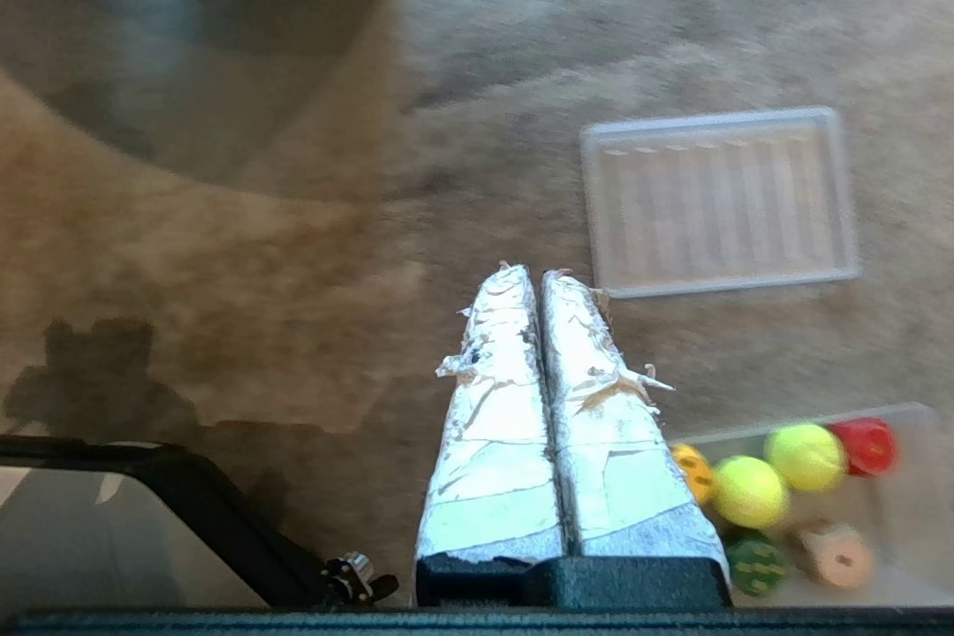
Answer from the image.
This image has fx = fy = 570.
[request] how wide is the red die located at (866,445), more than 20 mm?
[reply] yes
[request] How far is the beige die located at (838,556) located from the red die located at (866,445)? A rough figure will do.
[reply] ~108 mm
